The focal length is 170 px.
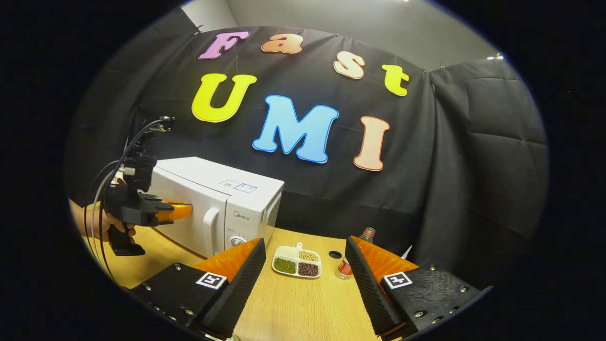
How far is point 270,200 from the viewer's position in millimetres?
362

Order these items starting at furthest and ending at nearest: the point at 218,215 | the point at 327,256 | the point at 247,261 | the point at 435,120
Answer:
1. the point at 435,120
2. the point at 327,256
3. the point at 218,215
4. the point at 247,261

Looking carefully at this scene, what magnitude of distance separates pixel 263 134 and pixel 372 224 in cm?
71.5

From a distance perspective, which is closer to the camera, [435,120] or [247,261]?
[247,261]

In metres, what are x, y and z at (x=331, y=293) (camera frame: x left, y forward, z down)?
(-0.072, 0.305, 0.366)

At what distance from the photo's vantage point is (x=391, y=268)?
0.078 metres

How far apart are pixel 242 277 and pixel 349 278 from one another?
0.453m

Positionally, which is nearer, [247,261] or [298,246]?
[247,261]

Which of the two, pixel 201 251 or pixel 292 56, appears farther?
pixel 292 56

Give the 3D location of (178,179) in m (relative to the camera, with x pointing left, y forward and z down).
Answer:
(0.296, 0.303, 0.022)

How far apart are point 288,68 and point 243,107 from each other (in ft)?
1.063

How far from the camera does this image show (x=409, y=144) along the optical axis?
0.688 meters

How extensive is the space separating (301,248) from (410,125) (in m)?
0.833

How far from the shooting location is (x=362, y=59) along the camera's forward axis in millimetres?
685

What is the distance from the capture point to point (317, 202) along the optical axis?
0.720 m

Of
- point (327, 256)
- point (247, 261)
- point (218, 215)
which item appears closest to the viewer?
point (247, 261)

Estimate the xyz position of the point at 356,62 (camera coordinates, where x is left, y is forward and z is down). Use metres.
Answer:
(-0.296, 0.684, -0.693)

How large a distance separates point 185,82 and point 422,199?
4.922ft

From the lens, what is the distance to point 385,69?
692mm

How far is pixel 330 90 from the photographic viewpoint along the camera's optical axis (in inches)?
27.11

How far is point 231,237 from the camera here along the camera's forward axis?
0.304m

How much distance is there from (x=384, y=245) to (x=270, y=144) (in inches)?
32.34

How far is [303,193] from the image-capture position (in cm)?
71.7
